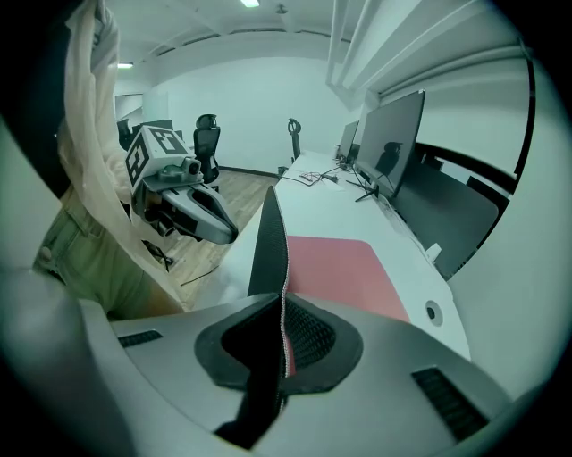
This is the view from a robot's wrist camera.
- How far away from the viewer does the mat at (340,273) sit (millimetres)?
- 255 millimetres
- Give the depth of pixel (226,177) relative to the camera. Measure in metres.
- 2.716 metres
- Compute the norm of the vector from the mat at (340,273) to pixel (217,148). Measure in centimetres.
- 362.9 centimetres
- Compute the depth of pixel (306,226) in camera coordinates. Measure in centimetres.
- 37.6 centimetres
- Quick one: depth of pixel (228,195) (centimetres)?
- 208.1 centimetres
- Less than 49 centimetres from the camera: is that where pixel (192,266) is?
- no
